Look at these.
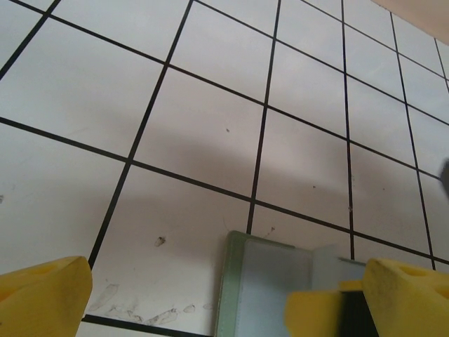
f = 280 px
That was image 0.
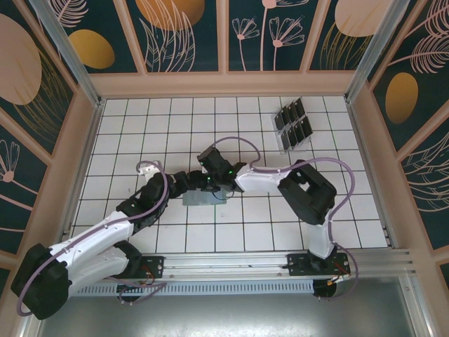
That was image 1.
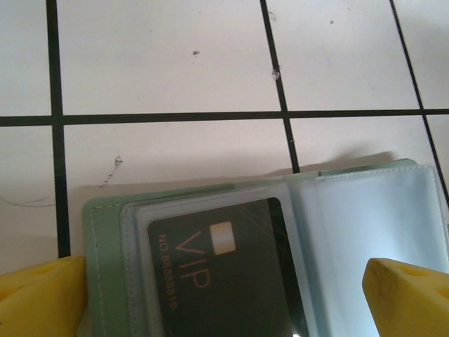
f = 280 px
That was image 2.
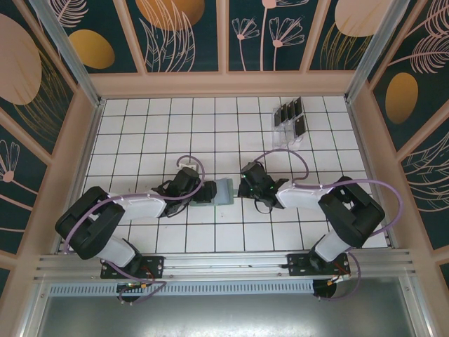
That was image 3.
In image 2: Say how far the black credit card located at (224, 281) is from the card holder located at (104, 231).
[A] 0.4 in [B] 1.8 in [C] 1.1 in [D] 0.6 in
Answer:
B
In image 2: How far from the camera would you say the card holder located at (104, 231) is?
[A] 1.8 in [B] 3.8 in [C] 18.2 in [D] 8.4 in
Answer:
B
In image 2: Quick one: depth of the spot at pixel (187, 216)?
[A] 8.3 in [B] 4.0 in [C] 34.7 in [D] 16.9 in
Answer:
B
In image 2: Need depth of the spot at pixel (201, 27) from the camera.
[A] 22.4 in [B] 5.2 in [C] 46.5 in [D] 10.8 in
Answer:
B
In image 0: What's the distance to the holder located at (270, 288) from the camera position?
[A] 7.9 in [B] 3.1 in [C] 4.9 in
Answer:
A
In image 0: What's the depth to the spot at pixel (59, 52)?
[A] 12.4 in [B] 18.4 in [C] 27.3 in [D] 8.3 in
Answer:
D
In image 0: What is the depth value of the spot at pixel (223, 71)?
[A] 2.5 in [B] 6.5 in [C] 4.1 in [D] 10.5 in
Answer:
D
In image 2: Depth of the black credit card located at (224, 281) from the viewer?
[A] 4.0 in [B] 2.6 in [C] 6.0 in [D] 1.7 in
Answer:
A
